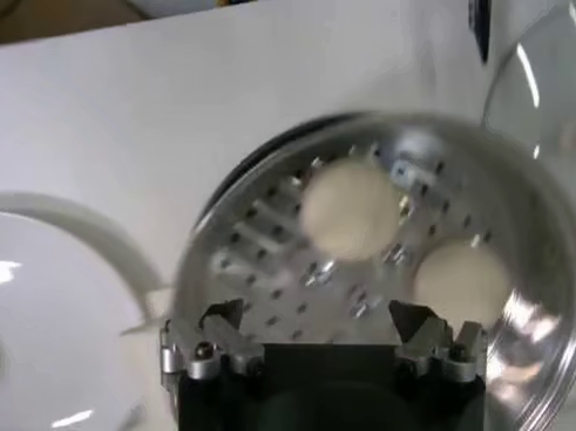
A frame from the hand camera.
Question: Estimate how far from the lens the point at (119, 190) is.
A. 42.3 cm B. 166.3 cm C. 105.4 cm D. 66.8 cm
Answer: A

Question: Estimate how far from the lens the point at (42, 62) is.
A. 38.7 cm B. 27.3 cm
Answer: A

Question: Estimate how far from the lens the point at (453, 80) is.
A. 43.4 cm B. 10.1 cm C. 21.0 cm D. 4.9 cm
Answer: A

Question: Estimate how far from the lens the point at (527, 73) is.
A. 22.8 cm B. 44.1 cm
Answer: B

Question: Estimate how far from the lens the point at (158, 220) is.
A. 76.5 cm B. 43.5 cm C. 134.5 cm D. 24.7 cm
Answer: B

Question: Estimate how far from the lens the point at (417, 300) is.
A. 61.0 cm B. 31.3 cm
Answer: B

